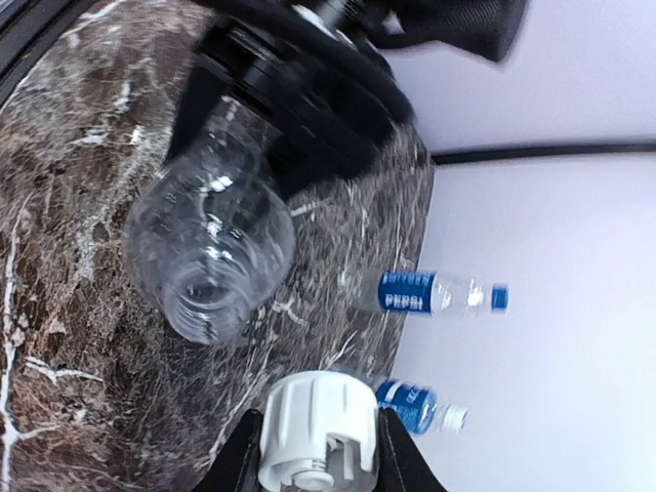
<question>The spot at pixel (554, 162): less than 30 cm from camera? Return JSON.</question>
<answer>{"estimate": false}</answer>
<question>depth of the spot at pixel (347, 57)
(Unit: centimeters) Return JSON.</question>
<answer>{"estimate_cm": 7.7}</answer>
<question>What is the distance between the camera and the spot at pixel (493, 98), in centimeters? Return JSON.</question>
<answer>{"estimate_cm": 62.6}</answer>
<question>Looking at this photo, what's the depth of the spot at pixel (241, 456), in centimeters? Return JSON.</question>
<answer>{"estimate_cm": 6.7}</answer>
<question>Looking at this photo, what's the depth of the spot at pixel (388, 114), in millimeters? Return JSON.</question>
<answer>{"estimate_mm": 88}</answer>
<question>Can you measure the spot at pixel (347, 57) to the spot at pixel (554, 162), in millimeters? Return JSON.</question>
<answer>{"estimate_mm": 809}</answer>
